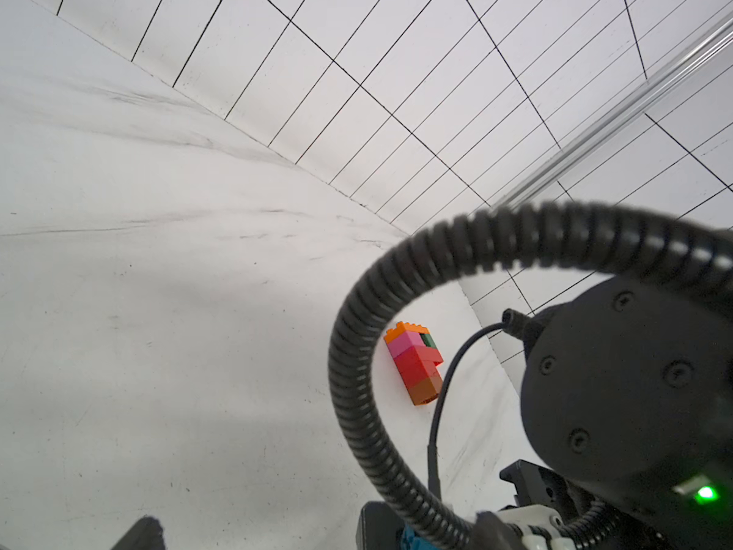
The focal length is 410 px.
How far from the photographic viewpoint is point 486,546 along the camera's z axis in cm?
8.3

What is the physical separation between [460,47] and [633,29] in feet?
0.98

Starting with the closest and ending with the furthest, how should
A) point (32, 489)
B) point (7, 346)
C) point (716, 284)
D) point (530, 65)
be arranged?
point (716, 284) < point (32, 489) < point (7, 346) < point (530, 65)

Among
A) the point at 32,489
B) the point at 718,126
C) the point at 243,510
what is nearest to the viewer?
the point at 32,489

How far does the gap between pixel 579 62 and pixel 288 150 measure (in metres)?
0.48

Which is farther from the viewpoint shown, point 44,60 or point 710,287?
point 44,60

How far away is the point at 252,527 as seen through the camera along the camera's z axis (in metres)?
0.24

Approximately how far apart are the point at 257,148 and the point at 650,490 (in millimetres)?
536

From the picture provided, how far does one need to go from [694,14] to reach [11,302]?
38.29 inches

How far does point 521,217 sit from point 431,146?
695 millimetres

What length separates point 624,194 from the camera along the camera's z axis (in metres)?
0.82

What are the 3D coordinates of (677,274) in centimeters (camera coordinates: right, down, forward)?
(4.9, 0.0, 7.5)

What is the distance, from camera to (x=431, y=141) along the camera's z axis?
2.385 feet

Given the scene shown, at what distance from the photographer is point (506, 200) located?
2.993 feet

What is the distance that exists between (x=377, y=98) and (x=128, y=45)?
0.34m

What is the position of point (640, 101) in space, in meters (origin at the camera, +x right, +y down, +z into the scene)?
(0.478, -0.287, 0.828)

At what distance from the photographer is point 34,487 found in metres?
0.16

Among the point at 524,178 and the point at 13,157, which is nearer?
the point at 13,157

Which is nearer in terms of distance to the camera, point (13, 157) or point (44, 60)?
point (13, 157)

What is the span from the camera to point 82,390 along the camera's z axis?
0.668 feet

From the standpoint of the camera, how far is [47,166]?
26.8 centimetres

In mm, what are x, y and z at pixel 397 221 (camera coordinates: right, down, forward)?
(57, -98, 845)

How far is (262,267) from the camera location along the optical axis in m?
0.41
